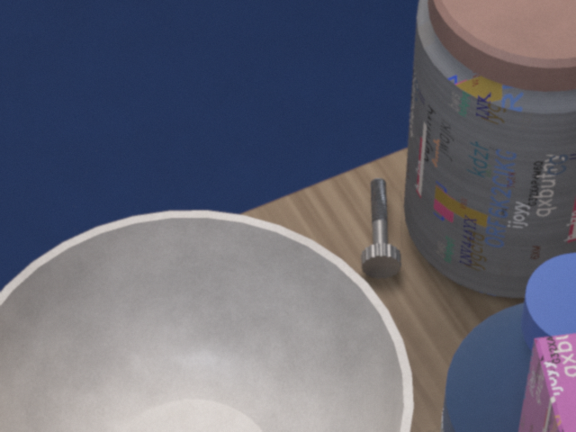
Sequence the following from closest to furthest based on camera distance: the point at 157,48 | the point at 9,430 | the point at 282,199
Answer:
the point at 9,430
the point at 282,199
the point at 157,48

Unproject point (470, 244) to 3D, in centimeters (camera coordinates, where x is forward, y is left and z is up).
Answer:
(67.7, -6.3, -1.0)

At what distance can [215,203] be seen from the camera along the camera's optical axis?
1.75m

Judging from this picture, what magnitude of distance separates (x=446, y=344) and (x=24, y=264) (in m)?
1.06

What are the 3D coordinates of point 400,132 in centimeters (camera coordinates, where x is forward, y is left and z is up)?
(180.1, -10.4, 7.7)

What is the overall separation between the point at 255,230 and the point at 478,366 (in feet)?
0.45

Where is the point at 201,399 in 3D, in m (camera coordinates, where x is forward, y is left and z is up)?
(0.672, 0.030, -0.063)

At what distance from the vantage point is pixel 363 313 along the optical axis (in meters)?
0.64

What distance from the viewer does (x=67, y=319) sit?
0.66 metres

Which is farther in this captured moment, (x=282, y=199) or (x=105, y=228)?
(x=282, y=199)

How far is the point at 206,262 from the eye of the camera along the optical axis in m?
0.67

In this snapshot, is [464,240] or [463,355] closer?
[463,355]

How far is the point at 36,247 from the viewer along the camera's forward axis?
1.72 metres

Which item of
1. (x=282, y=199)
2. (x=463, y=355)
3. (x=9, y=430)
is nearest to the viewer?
(x=463, y=355)

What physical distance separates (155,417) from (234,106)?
116.7cm

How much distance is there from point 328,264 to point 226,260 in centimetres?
3.9

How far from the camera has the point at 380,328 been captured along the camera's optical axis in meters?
0.63

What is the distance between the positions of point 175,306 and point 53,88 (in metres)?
1.19

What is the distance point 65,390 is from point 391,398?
0.11m

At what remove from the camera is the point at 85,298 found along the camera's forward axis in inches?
26.10

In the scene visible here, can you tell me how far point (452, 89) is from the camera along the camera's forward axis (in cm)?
62.5

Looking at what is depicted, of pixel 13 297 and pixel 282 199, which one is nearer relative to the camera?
pixel 13 297

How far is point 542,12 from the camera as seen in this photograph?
2.014 feet
